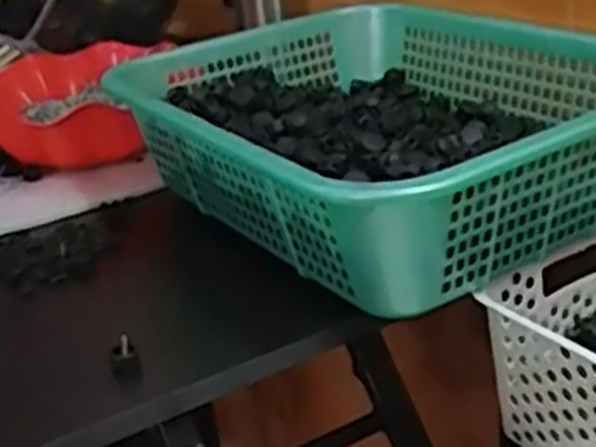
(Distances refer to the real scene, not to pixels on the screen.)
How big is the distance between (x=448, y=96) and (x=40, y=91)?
419mm

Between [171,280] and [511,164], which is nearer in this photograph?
[511,164]

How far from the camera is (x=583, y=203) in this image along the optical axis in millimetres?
570

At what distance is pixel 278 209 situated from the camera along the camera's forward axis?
567 millimetres

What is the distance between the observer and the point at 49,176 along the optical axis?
818 mm

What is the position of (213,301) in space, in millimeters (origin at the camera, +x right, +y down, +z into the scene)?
(-63, 58, 691)

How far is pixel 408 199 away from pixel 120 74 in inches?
13.47

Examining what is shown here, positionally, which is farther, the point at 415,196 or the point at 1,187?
the point at 1,187

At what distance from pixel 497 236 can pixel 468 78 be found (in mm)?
271

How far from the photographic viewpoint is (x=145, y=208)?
29.68 inches

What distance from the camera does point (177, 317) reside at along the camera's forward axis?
67.4cm

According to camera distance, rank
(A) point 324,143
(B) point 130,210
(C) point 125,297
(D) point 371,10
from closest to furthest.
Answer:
(A) point 324,143 → (C) point 125,297 → (B) point 130,210 → (D) point 371,10

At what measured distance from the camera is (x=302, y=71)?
0.835 m

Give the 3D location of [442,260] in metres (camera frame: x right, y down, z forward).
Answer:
(0.081, 0.021, 0.518)

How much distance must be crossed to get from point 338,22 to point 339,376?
2.314 feet

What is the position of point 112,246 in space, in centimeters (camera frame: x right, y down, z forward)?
(-13.9, 1.7, 69.4)

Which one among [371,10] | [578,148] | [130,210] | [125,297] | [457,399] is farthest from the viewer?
[457,399]

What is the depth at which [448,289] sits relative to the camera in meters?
0.531

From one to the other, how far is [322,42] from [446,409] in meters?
0.550

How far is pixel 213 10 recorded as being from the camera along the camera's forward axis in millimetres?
1071

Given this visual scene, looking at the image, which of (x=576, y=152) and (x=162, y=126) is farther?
(x=162, y=126)

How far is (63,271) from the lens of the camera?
0.658m

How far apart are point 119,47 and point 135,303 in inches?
15.20
